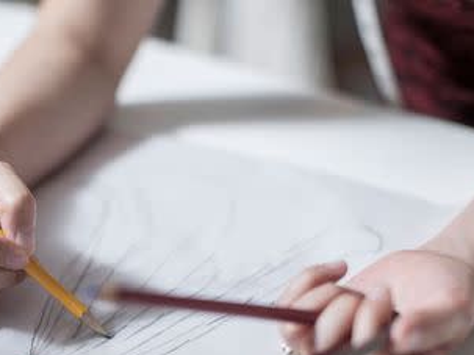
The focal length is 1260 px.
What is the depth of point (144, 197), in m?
0.80
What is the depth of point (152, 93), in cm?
97.5
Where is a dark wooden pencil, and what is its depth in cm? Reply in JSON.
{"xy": [207, 305], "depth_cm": 55.4}
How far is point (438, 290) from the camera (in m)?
0.62
